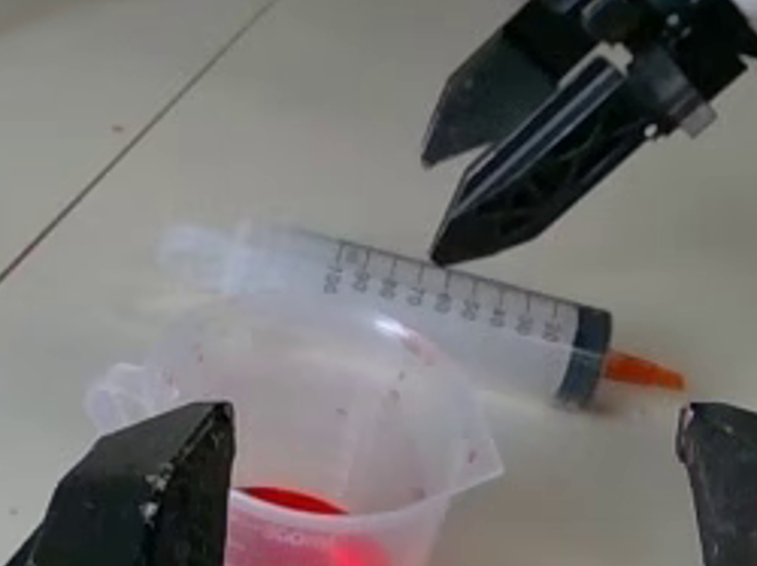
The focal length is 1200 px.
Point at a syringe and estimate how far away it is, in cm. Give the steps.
Position in the image: (519, 340)
Edge pixels: (165, 243), (683, 384)
Size in the image = √((683 − 165)² + (384 − 243)²) = 537 px
Real size ≈ 19.7 cm
Distance = focal length × real size / size in the image = 1200 × 19.7 / 537 = 44.0 cm
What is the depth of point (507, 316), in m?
0.409
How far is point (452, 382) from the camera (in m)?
0.280
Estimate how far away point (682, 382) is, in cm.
44.1
